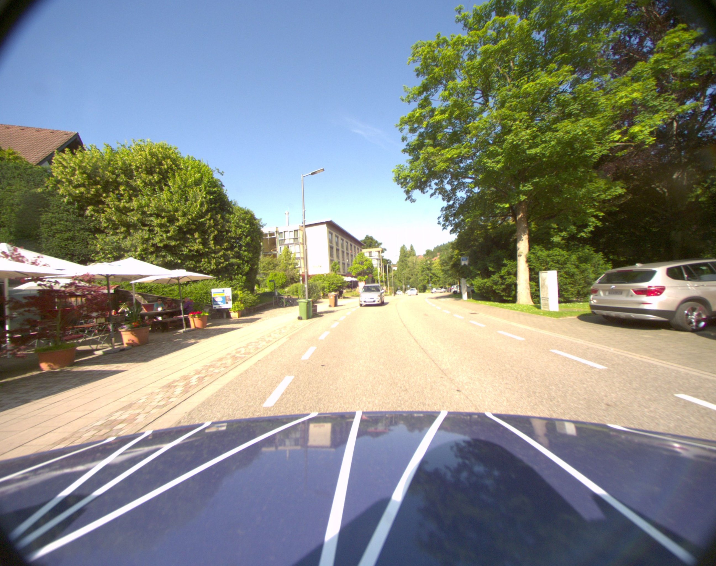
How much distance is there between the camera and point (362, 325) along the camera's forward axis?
10.0 m

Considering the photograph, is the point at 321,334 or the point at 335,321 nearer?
the point at 321,334

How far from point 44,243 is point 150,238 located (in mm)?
4020

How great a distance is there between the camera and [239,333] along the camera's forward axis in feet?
30.7

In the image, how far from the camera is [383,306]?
1900 centimetres

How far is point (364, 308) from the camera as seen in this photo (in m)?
17.3

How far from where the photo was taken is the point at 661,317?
5857 mm

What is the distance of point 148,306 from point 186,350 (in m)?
6.74

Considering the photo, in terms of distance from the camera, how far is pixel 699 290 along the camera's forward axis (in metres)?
5.88

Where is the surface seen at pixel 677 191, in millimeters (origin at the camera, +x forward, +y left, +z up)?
(20184, -25502, 7546)

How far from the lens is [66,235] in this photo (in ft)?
38.9

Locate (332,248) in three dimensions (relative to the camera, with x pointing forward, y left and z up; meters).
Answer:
(53.21, 5.63, 7.82)

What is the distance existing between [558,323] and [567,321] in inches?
29.7

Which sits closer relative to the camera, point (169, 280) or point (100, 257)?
point (169, 280)

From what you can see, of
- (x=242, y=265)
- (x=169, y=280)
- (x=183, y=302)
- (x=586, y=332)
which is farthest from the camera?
(x=242, y=265)

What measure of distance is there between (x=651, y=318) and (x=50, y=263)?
15.9 m

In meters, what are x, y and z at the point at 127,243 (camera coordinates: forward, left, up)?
(12.83, 11.84, 2.16)

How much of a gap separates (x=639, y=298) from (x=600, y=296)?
902 millimetres

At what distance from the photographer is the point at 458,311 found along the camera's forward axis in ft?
44.6

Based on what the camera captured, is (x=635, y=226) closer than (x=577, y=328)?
No

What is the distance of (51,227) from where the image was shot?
11.7 meters

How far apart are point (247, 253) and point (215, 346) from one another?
10211mm

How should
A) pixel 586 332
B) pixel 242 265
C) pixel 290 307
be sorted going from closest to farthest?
pixel 586 332, pixel 242 265, pixel 290 307
